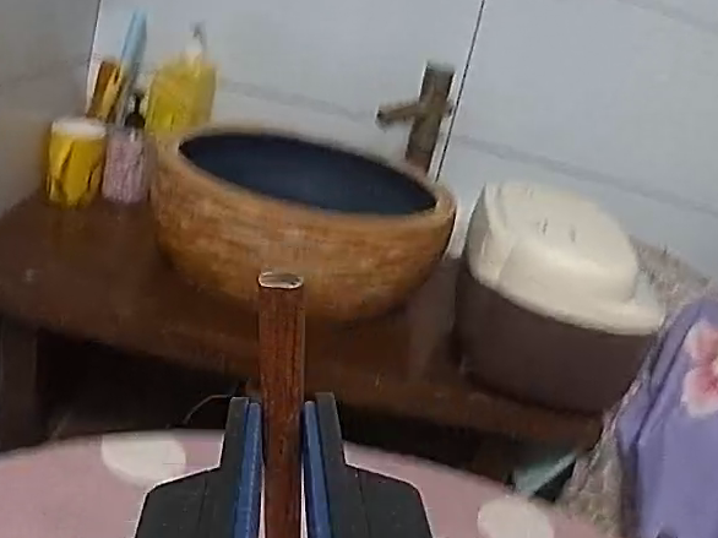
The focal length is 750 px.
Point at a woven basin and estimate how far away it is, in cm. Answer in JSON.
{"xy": [243, 204], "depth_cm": 79.5}
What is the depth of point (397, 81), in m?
1.156
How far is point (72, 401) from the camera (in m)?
0.984
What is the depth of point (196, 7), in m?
1.150
